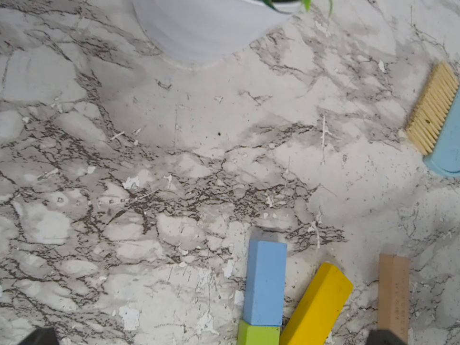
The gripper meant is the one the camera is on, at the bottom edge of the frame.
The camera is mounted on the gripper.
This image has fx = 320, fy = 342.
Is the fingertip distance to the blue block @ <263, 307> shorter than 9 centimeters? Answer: no
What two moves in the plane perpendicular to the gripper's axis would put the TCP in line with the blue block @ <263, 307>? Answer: 4.3 centimeters right; 12.1 centimeters down
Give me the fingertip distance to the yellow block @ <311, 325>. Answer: about 20.5 centimeters
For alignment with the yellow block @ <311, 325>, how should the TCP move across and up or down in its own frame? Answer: 8.4 centimeters right; 14.5 centimeters down
